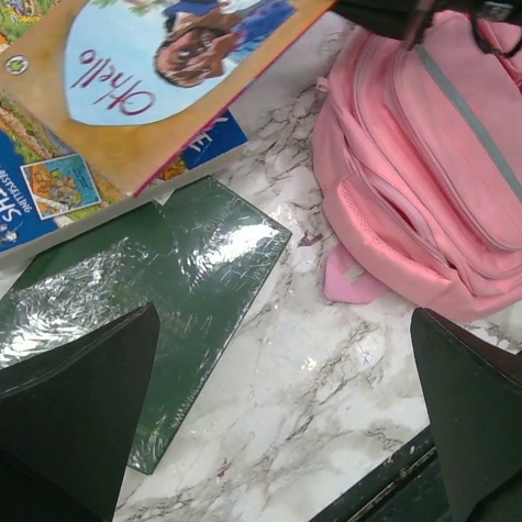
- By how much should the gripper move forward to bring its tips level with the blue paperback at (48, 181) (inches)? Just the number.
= 5.5
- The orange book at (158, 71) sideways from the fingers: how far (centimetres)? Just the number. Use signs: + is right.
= -8.0
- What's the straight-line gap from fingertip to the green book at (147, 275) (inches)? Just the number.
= 8.2
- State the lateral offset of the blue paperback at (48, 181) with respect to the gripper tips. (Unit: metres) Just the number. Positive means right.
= -0.160
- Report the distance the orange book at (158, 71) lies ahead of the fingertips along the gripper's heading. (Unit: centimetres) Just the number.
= 17.1
